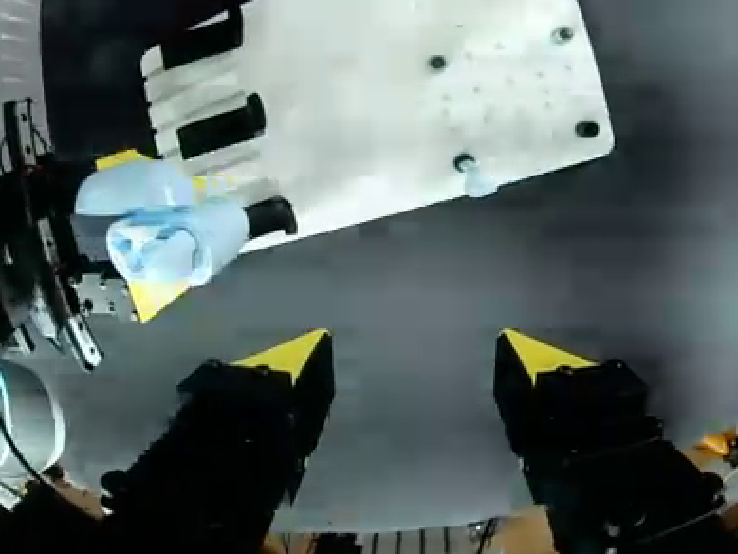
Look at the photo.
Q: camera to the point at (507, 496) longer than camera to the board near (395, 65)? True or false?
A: True
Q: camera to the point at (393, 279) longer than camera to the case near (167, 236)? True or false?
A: True
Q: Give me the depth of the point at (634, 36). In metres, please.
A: 0.19 metres
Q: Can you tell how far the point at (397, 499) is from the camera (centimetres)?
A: 35 centimetres
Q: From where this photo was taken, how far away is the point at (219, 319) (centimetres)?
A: 30 centimetres
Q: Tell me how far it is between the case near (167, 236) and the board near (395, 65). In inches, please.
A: 7 inches
